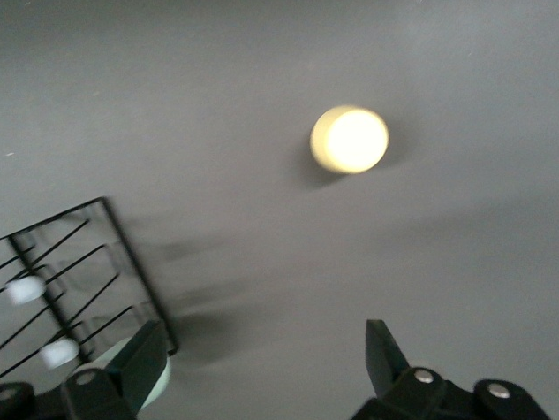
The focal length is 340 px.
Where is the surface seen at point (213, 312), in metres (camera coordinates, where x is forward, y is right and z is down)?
(0.453, -0.088, 0.136)

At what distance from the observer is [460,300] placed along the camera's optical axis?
0.448 meters

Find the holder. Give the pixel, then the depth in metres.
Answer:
(67, 281), 0.443 metres

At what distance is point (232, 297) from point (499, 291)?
0.352 m

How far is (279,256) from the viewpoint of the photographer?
0.435 m

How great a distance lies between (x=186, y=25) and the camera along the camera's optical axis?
14.71 inches

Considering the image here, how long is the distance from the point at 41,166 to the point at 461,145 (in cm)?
50.4

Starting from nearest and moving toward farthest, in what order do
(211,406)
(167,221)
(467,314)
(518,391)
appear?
(518,391), (167,221), (467,314), (211,406)

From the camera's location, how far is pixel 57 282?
0.443m

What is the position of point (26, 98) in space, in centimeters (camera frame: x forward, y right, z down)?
(39.2, -29.2, -12.8)

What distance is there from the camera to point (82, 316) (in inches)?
17.85

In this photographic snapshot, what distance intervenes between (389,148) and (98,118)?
343 mm

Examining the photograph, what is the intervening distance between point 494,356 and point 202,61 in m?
0.541

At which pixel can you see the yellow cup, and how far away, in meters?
[351,139], 0.319 meters

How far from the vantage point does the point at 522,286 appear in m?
0.444

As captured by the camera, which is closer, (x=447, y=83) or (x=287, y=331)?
(x=447, y=83)

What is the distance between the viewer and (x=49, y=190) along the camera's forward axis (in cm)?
41.7

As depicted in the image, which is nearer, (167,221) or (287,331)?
(167,221)

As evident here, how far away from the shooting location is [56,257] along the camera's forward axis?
0.436m
